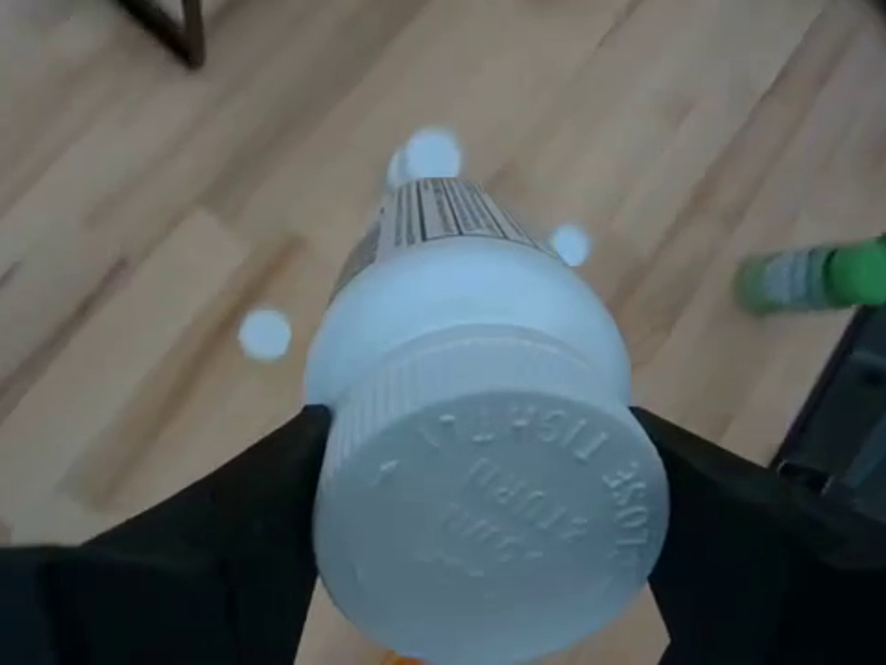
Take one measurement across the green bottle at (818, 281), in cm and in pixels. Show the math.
Physical span ≈ 4.4 cm
Edge pixels: (814, 248), (822, 309)
Span in pixels = √((822 - 814)² + (309 - 248)²) = 62 px
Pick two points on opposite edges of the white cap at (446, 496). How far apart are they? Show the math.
Physical span ≈ 4.8 cm
Edge pixels: (318, 496), (665, 496)
Span in pixels = 665 - 318 = 347 px
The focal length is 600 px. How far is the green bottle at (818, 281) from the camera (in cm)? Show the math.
Distance = focal length × physical span / span in pixels = 600 × 4.4 / 62 = 42.6 cm
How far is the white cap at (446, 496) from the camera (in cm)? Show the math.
Distance = focal length × physical span / span in pixels = 600 × 4.8 / 347 = 8.3 cm
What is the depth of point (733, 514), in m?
0.073
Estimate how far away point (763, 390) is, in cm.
49.8
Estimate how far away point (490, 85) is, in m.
0.419
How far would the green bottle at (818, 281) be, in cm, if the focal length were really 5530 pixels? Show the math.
Distance = focal length × physical span / span in pixels = 5530 × 4.4 / 62 = 392.5 cm
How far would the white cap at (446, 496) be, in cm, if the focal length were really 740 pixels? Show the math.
Distance = focal length × physical span / span in pixels = 740 × 4.8 / 347 = 10.2 cm
